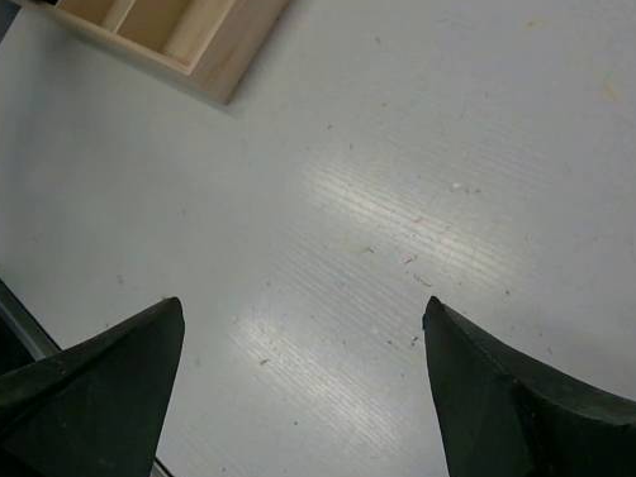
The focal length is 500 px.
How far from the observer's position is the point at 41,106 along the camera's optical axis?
55.4 cm

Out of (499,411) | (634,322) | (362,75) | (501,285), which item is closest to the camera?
(499,411)

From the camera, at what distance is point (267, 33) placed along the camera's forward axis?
1.392 ft

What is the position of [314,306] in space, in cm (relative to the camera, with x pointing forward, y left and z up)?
(34.4, 0.2, -4.7)

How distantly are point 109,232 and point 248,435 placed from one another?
0.231 meters

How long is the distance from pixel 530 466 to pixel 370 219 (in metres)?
0.276

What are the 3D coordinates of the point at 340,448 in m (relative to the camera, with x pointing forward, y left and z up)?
(0.311, -0.014, -0.133)

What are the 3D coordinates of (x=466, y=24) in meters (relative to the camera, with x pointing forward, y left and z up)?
(0.350, -0.104, 0.150)

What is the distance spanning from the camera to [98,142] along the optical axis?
0.493 m

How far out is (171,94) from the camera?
1.520ft

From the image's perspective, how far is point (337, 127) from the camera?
0.375 meters

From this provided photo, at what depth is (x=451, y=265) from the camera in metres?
0.311

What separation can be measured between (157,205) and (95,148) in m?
0.116

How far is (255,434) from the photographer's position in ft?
1.108

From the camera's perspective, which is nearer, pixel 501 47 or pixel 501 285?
pixel 501 285

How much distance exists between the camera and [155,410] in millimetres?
122

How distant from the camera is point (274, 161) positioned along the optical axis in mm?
392

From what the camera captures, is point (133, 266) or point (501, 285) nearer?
point (501, 285)

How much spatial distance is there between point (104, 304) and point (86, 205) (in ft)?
0.346

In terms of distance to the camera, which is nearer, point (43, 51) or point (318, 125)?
point (318, 125)

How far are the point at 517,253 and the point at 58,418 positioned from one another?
0.270 meters

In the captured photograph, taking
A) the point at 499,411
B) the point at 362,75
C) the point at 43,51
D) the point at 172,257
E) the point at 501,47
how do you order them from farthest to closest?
the point at 43,51 → the point at 172,257 → the point at 362,75 → the point at 501,47 → the point at 499,411

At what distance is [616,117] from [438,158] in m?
0.105
